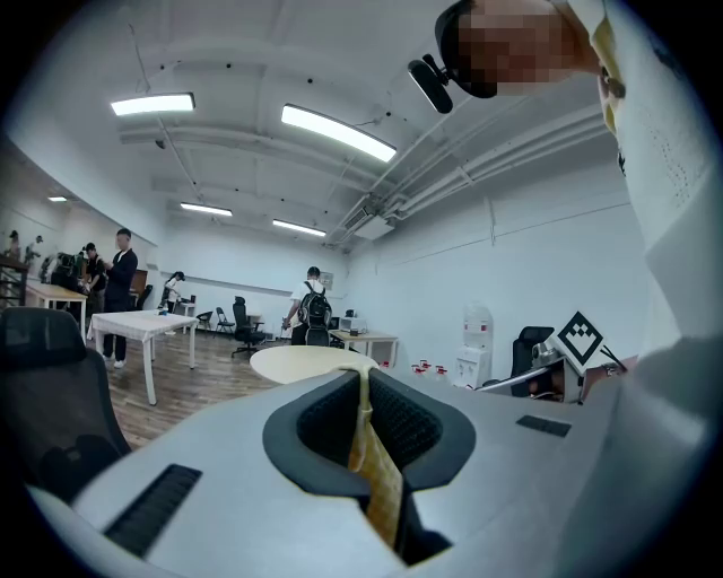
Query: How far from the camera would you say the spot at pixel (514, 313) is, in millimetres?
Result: 1545 mm
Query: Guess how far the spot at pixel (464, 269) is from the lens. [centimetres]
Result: 226.7 cm
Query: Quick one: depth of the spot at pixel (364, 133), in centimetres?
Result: 151.6 cm
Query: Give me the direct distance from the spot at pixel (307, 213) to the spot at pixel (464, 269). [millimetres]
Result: 4232 mm
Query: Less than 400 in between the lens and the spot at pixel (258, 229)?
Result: yep
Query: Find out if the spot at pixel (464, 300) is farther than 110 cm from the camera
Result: yep
